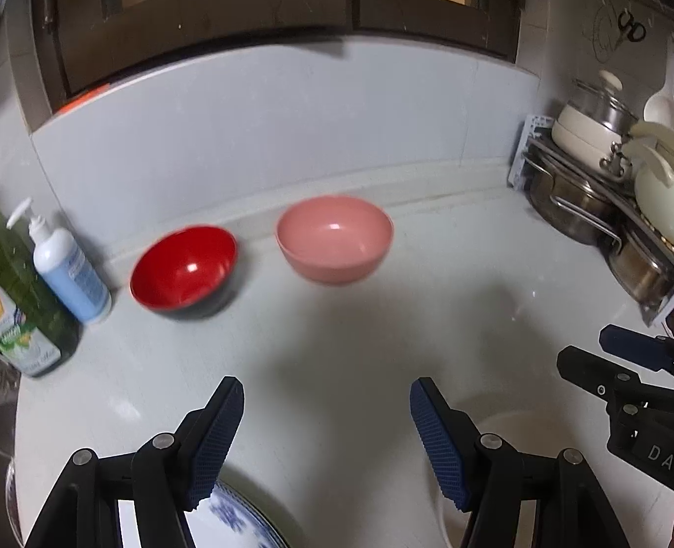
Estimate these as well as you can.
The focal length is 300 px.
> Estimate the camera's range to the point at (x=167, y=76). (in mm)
218
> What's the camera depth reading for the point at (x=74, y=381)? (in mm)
232
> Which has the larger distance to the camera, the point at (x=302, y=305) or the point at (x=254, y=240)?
point at (x=254, y=240)
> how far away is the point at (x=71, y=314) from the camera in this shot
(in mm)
264
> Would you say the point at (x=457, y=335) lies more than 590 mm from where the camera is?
no
